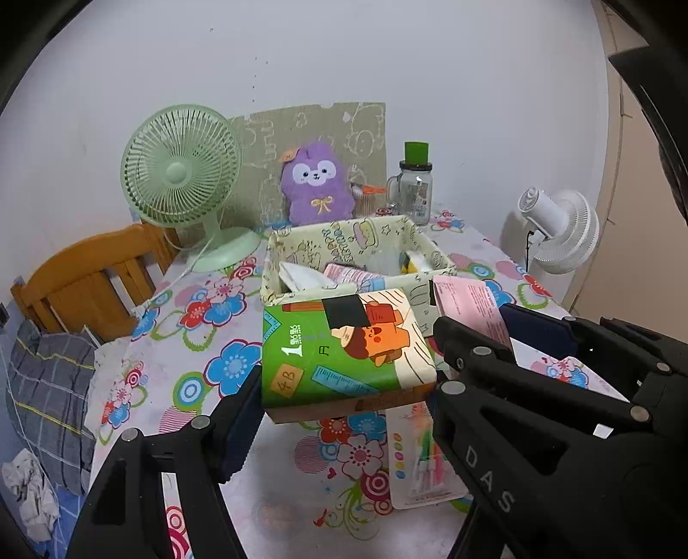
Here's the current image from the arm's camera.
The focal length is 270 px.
> Let me know the depth of the green cartoon tissue pack at [344, 348].
a. 18.8 centimeters
b. 10.7 centimeters
b
> nearer the camera? pixel [312, 479] or the cream fabric box at [365, 240]
a. the cream fabric box at [365, 240]
b. pixel [312, 479]
b
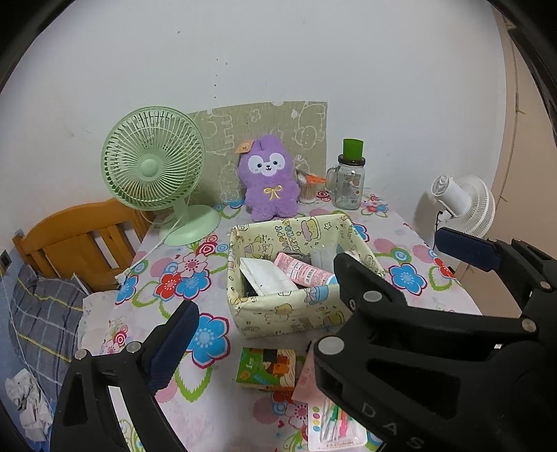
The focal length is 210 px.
> Let me know the depth of the purple plush bunny at [270, 184].
a. 91.4 centimeters
b. 50.3 centimeters
c. 27.6 centimeters
d. 15.2 centimeters
b
> nearer the camera? pixel [232, 362] or pixel [357, 82]
a. pixel [357, 82]
b. pixel [232, 362]
b
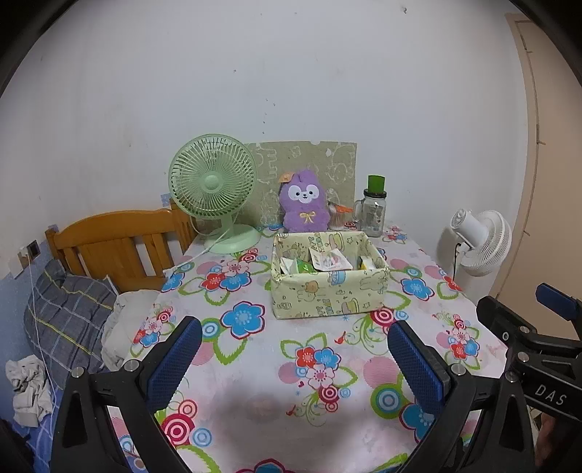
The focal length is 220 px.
> Let me know the depth of the green lid at [376, 183].
a. 60.8 centimeters
b. 118.5 centimeters
a
> nearer the camera? the green desk fan at [215, 189] or the pale yellow fabric box at [327, 277]
a. the green desk fan
b. the pale yellow fabric box
b
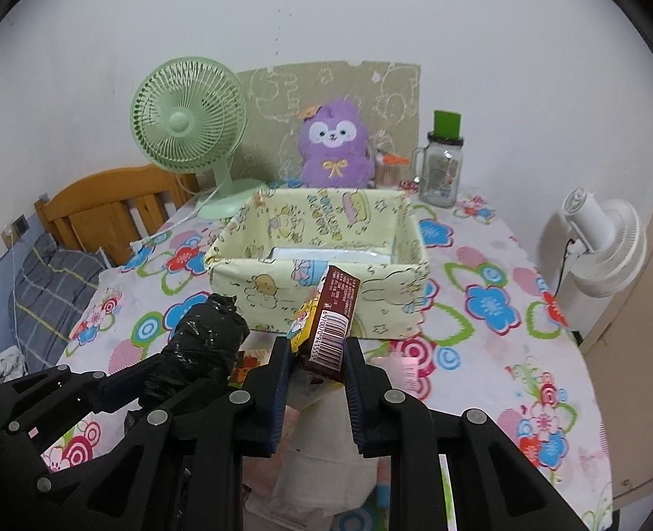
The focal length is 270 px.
> Let me know the depth of the brown packet at [331, 323].
a. 18.3 centimeters
b. 26.3 centimeters
c. 12.7 centimeters
d. 37.8 centimeters
c
> nearer the camera? pixel [130, 216] or pixel [430, 407]
a. pixel [430, 407]
b. pixel [130, 216]
a
